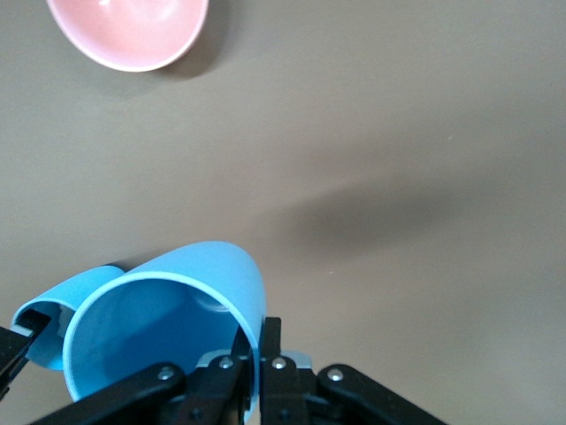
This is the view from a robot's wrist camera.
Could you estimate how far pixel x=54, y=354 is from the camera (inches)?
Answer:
About 13.2 inches.
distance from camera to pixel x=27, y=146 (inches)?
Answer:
About 14.6 inches.
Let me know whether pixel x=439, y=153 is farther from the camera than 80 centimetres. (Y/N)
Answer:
N.
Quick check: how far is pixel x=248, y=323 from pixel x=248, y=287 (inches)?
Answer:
About 1.3 inches.
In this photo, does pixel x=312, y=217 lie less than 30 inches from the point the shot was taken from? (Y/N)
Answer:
Y.
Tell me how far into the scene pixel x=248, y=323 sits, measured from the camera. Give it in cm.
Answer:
About 13.0 centimetres.
